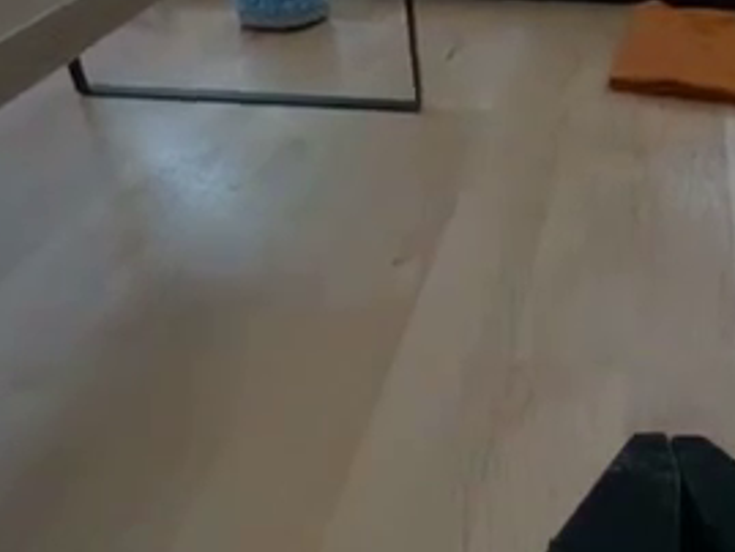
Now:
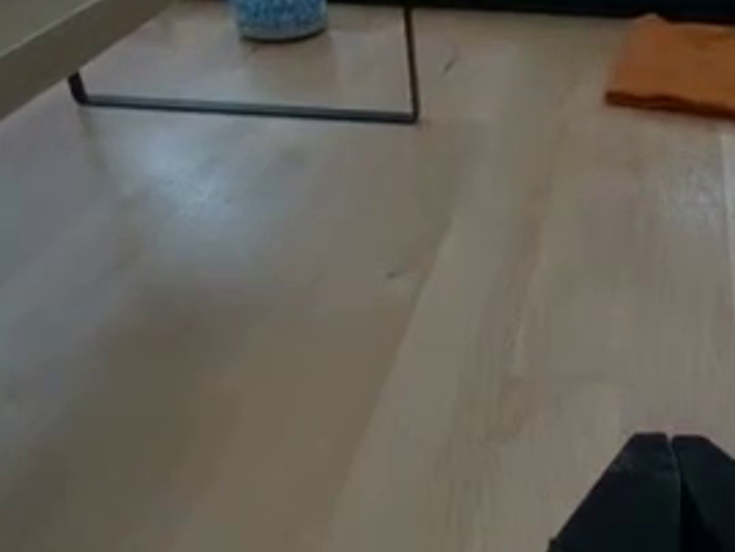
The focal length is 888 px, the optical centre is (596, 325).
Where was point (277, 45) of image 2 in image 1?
[278, 33]
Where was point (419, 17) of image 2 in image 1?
[421, 5]
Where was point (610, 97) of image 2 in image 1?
[614, 83]
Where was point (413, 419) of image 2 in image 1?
[419, 406]
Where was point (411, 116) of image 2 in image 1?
[413, 104]
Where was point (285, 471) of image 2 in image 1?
[291, 459]
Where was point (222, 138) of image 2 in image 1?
[225, 127]
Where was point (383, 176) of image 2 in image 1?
[386, 164]
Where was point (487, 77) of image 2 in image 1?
[490, 64]
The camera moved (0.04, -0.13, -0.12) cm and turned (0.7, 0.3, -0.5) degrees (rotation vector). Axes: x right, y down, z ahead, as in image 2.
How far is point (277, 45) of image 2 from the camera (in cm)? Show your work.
Match in image 1: (278, 33)
Lens distortion: small
With the camera's turn undone = (278, 33) rotated by (-0.7, -0.3, 0.5) degrees = (277, 42)
Disparity in y = 42 - 45 = -3 px, too small to triangulate
Depth ≈ 58.5 cm
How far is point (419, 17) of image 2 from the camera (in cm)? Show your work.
Match in image 1: (421, 5)
Lens distortion: small
With the camera's turn undone = (421, 5) rotated by (-0.7, -0.3, 0.5) degrees = (420, 15)
Disparity in y = 15 - 17 = -2 px, too small to triangulate
Depth ≈ 63.6 cm
